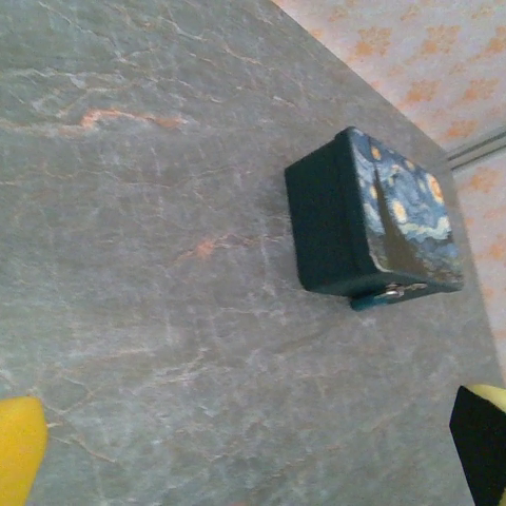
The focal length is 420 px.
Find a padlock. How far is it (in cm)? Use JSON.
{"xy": [392, 291], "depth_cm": 37.7}
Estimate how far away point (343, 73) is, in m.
0.56
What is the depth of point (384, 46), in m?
0.58
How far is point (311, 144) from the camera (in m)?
0.44
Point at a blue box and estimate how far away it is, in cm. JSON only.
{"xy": [373, 217], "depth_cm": 32.5}
